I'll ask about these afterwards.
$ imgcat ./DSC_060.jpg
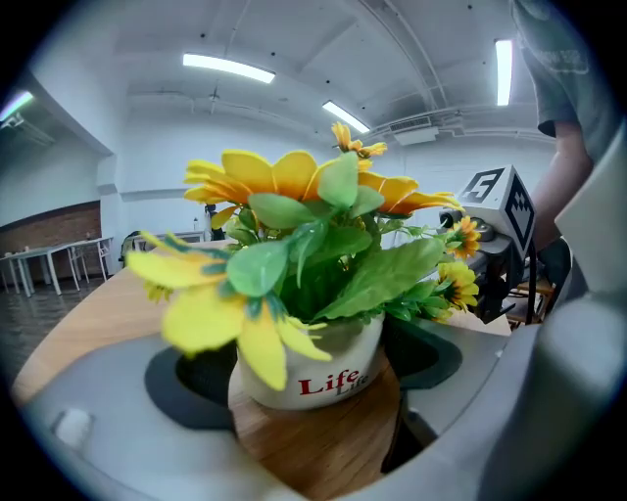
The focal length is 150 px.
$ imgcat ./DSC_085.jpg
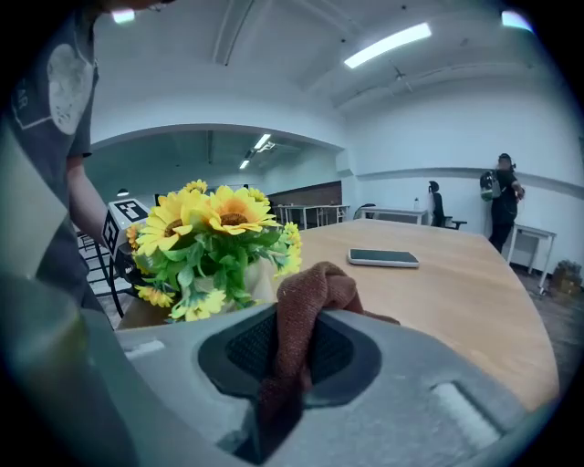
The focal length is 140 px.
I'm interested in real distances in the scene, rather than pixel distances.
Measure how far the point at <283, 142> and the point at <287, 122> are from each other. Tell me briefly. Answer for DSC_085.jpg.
Straight line: 2.17 metres.
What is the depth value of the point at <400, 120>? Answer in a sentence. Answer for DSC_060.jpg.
I'd say 2.27 metres.
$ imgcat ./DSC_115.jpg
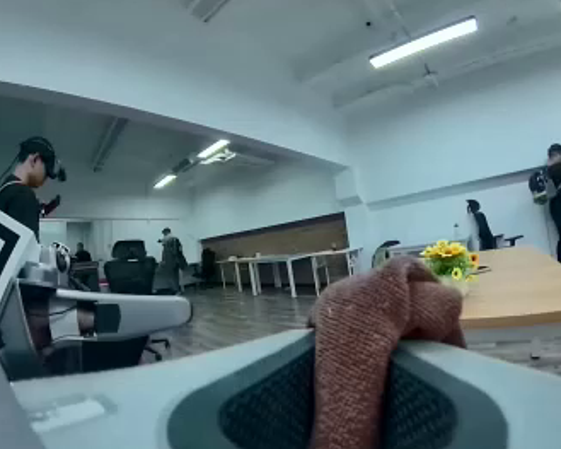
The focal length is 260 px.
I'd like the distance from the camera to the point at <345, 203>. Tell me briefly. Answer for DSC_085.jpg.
Close to 3.46 metres.
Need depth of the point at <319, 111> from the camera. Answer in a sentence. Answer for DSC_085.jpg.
The point at <319, 111> sits about 2.32 metres away.
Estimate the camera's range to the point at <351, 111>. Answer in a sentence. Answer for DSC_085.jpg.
That's 2.54 metres.
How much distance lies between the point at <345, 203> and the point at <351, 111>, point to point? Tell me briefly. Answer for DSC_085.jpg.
About 2.37 metres apart.
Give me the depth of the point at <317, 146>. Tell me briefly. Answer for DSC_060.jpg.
3.63 metres or so.
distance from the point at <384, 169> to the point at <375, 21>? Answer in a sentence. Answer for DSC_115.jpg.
That's roughly 2.25 metres.
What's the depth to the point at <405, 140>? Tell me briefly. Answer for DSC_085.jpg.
Depth: 1.90 metres.
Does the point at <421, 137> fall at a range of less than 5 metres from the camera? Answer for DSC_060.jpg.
Yes.
